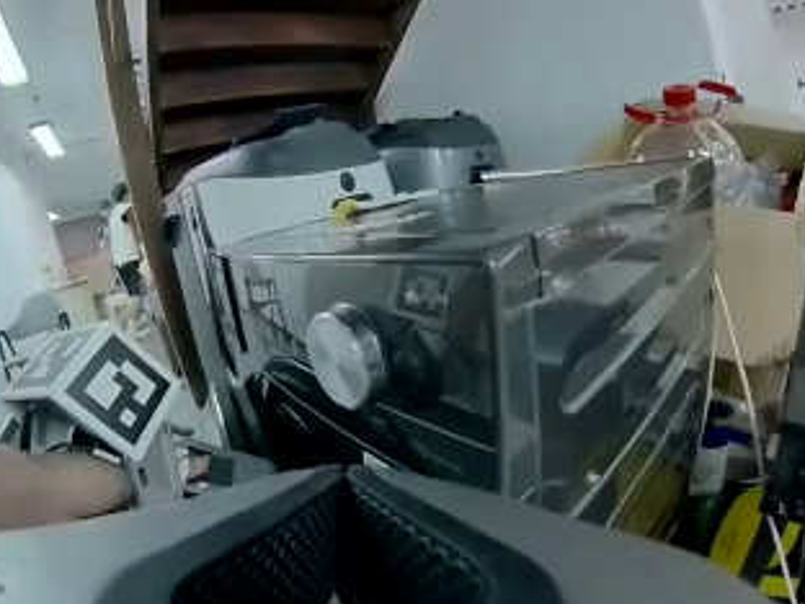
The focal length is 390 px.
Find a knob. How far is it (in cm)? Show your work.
Pixel: (347, 354)
Edge pixels: (325, 311), (369, 399)
Size in pixels = sqrt((369 - 325)^2 + (399 - 311)^2) = 98 px
Physical size: about 5.6 cm
Depth = focal length * physical size / size in pixels = 390 * 5.6 / 98 = 22.3 cm
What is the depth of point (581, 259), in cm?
18.3
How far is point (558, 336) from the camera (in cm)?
17.6
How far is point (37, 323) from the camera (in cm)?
226.4
